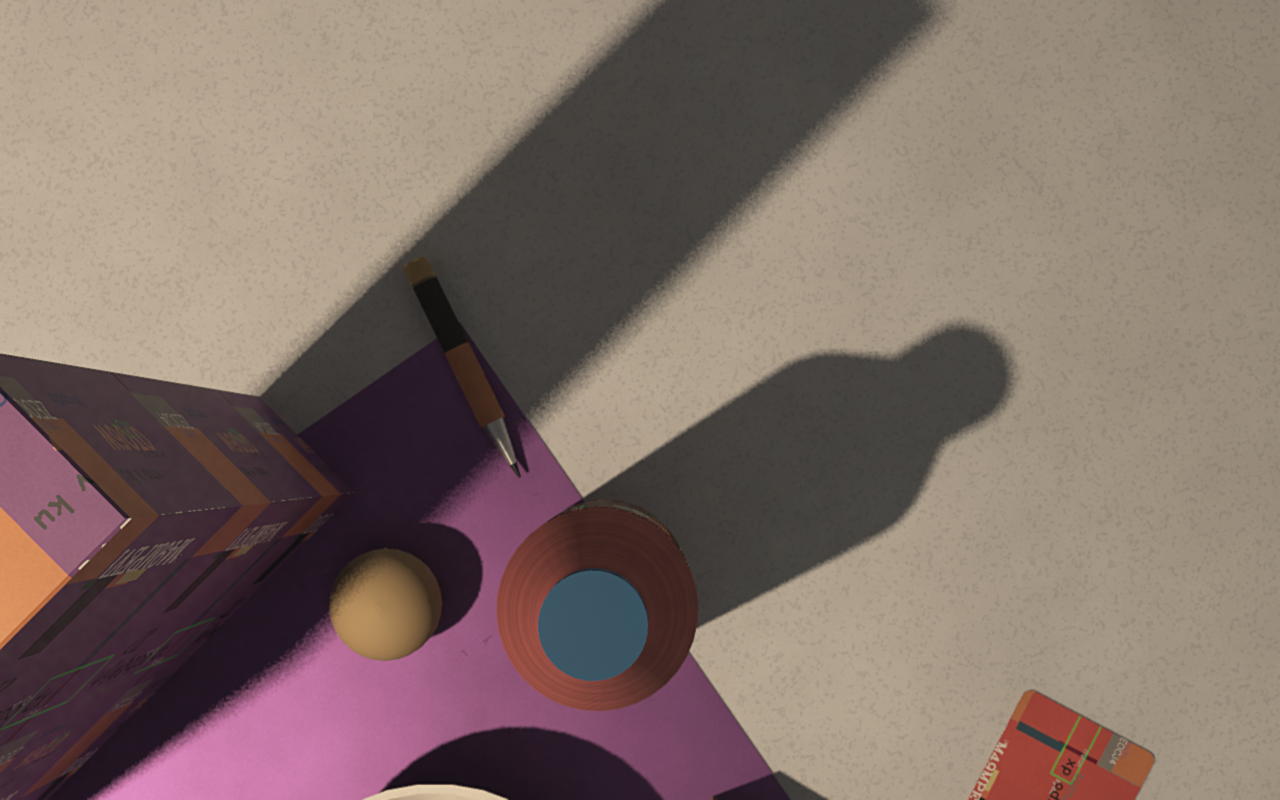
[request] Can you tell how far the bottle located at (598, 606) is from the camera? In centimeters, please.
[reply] 49.3
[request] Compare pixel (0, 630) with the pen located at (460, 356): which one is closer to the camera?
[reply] pixel (0, 630)
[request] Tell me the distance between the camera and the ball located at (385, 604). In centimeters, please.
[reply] 62.8
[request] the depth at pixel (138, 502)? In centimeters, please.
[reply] 39.1
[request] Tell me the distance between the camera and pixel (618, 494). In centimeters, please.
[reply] 67.0
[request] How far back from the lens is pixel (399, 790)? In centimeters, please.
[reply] 61.9
